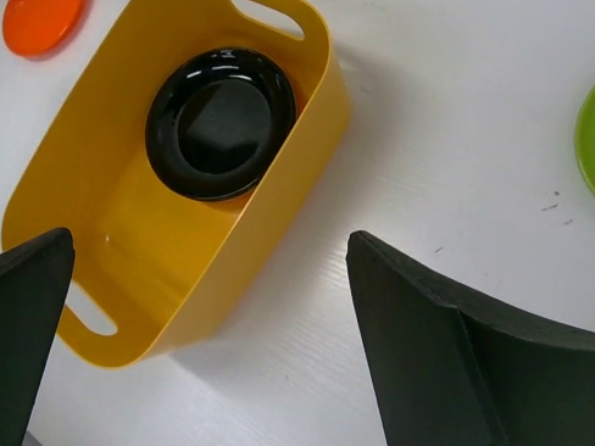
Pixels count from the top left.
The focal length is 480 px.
Q: Is a rightward sweep from the image centre the one that risks meeting the smooth yellow-orange plastic bin near (165, 263)?
Options: no | yes
A: no
Q: If someone accidentally deleted half the image and the part of the green plate near (588, 141) survived, which half went, right or left?
Options: left | right
A: left
Q: In a 1x2 grid whose cells are indexed by increasing x, which cell contains the green plate near (588, 141), column 0 or column 1?
Options: column 0 | column 1
A: column 1
